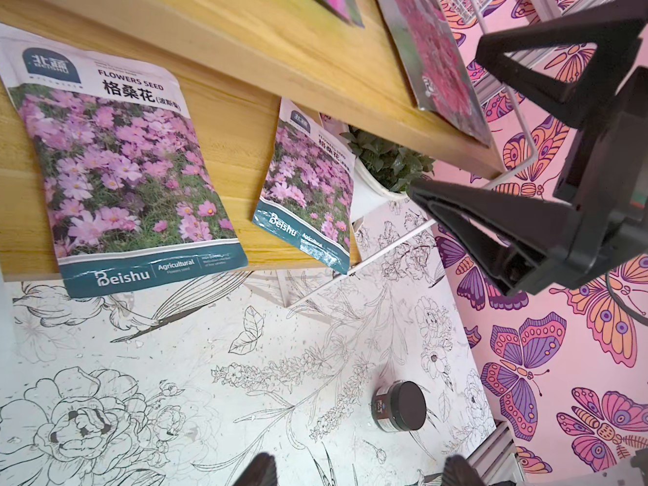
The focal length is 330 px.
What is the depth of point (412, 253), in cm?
75.6
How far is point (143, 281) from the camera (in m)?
0.207
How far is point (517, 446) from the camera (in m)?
0.780
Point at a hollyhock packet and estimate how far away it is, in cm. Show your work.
Pixel: (142, 230)
Endpoints: (40, 165), (189, 117)
Apparent span = √((189 − 40)² + (165 − 117)²) = 157 px
Physical span ≈ 10.9 cm
Distance from the camera = focal length × physical span ÷ apparent span = 330 × 10.9 ÷ 157 = 22.9 cm
